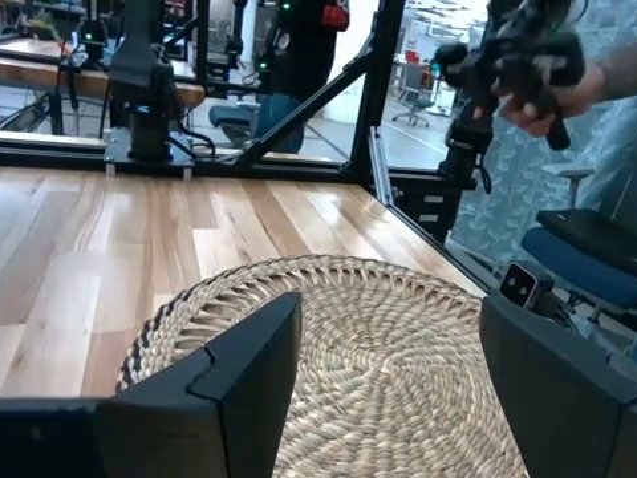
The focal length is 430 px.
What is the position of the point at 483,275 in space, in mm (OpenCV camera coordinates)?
(224, 50, 564)

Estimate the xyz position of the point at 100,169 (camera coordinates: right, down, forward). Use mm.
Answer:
(-331, -106, 691)

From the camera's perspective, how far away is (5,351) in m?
0.331

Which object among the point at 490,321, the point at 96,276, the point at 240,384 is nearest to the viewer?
the point at 240,384

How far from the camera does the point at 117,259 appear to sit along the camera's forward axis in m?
0.468

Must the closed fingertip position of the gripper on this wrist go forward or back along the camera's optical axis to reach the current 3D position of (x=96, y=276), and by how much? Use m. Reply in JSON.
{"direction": "forward", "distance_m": 0.327}

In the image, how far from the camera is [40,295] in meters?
0.395

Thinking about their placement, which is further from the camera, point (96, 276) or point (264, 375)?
point (96, 276)

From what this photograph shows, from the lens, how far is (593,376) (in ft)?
0.202

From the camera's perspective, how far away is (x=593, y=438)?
2.38 inches

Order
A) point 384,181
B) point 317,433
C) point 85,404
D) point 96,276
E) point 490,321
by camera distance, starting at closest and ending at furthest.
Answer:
point 85,404
point 490,321
point 317,433
point 96,276
point 384,181

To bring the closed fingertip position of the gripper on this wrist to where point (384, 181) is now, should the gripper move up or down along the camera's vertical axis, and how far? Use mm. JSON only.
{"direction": "up", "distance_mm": 129}

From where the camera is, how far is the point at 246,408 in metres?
0.068

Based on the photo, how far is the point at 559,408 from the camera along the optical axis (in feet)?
0.227

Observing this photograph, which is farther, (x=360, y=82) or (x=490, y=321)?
(x=360, y=82)

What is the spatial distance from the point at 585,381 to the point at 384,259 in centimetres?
50.4

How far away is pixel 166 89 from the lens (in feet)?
2.142

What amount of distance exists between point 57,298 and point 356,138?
1.974ft

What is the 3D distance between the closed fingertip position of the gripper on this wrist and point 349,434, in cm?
22.2

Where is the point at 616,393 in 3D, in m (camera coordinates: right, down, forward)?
(0.042, 0.022, 0.057)

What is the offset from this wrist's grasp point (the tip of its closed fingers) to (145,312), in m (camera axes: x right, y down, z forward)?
(-0.171, 0.045, 0.284)

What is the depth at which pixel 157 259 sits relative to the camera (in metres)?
0.480

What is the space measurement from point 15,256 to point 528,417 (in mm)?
495

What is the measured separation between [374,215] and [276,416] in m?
0.639

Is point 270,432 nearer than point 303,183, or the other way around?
point 270,432

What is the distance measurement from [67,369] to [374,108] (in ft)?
2.194

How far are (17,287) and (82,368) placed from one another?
0.431 feet
